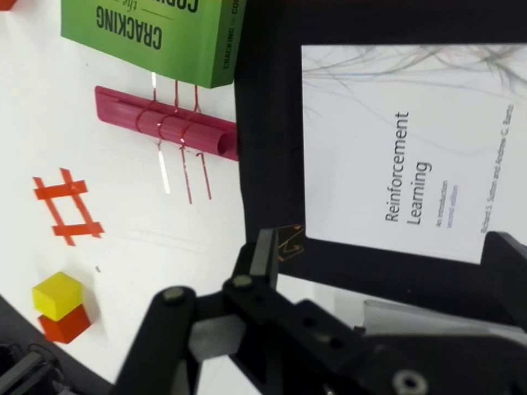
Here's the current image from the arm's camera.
1. the magenta holder how wide
Measure in cm. Number only.
4.2
2. Which sits in front relative to the camera, the magenta holder or the green book?
green book
3. I'd like to know the distance between the black mat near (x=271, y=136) and the magenta holder near (x=167, y=118). Measure in cm. Number only.
12.0
